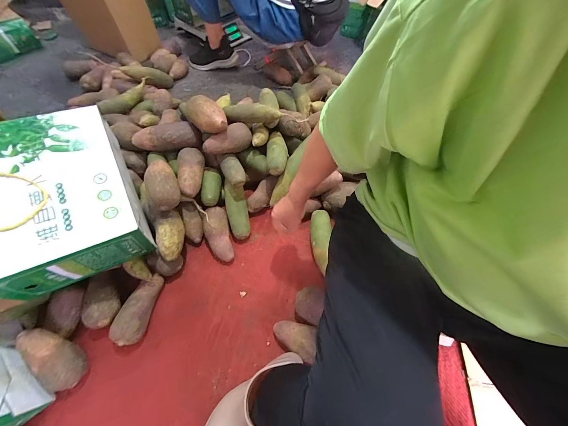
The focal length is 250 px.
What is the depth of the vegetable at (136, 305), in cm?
59.4
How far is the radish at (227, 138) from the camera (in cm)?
69.1
